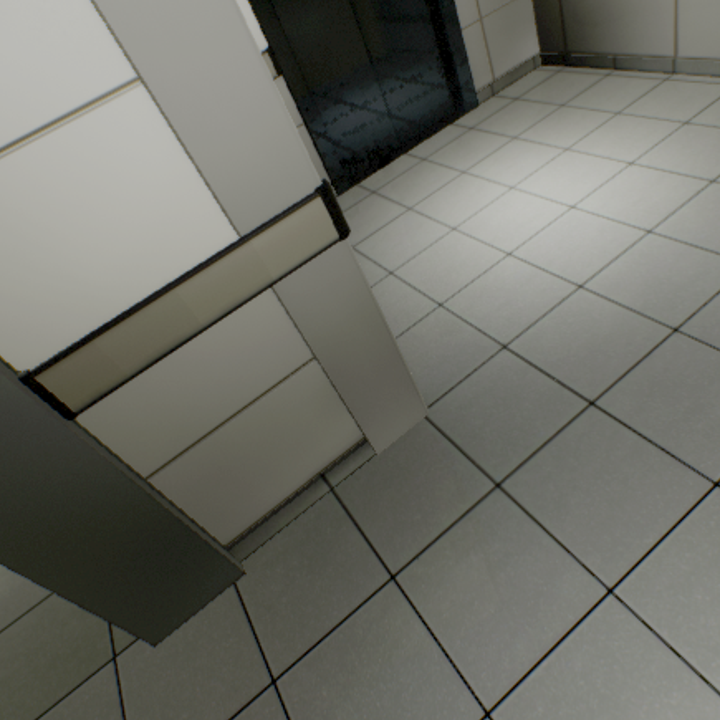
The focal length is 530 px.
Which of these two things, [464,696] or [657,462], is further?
[657,462]

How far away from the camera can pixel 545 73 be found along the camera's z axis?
14.3 feet

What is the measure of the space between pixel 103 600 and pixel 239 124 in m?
1.59

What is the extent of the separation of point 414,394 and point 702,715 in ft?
4.33

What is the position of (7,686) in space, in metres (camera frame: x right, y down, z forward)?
(-1.36, 1.26, 2.23)

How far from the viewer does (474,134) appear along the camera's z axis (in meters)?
4.04

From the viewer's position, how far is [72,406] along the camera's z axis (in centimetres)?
153

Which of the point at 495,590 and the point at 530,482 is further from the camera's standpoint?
the point at 530,482

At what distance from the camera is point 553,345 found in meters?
2.33

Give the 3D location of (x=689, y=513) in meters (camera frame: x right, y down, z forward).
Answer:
(1.05, 0.49, 1.66)

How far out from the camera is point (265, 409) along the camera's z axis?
6.30 ft

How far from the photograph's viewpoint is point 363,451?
2247 millimetres

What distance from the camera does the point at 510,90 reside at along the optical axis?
4.38m

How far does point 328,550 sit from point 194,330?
1.02 metres

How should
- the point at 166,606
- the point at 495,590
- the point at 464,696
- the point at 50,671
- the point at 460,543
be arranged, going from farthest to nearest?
the point at 50,671 > the point at 166,606 > the point at 460,543 > the point at 495,590 > the point at 464,696

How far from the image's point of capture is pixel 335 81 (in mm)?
3849

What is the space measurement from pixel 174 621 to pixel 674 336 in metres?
2.25

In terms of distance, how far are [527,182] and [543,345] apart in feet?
4.78

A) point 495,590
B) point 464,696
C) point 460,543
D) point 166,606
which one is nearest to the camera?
point 464,696

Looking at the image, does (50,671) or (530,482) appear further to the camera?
(50,671)

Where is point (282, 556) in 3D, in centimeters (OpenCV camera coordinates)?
(-30, 76, 214)

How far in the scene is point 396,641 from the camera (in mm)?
1765

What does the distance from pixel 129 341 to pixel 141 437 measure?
37 centimetres
